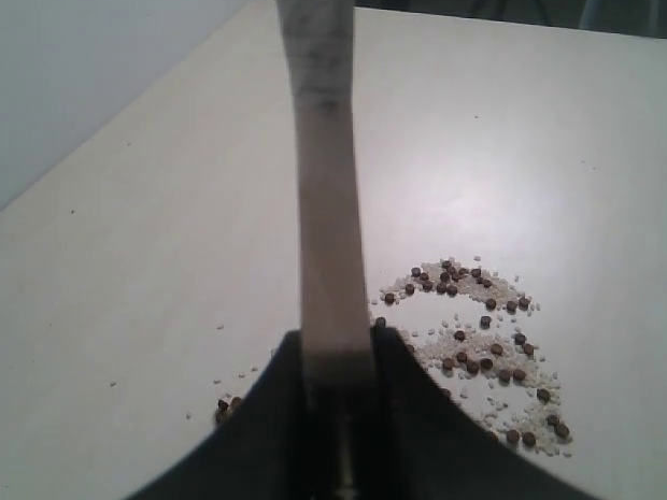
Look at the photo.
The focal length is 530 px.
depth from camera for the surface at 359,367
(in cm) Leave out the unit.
9.3
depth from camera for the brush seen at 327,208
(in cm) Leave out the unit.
9.9
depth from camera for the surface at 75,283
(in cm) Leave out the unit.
41.7
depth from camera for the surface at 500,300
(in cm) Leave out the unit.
41.2
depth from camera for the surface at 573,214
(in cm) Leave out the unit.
49.0
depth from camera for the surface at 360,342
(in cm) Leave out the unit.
9.4
